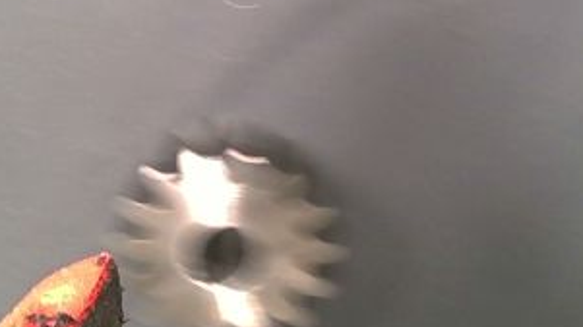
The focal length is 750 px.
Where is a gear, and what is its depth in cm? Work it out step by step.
Position in the image: (225, 256)
Edge pixels: (130, 229), (320, 271)
Apparent size = √((320 − 130)² + (271 − 229)²) = 195 px
Real size ≈ 5.3 cm
Distance from the camera = focal length × real size / apparent size = 750 × 5.3 / 195 = 20.4 cm
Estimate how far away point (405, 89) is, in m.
0.198
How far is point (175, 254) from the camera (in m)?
0.204
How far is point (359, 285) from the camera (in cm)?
20.8
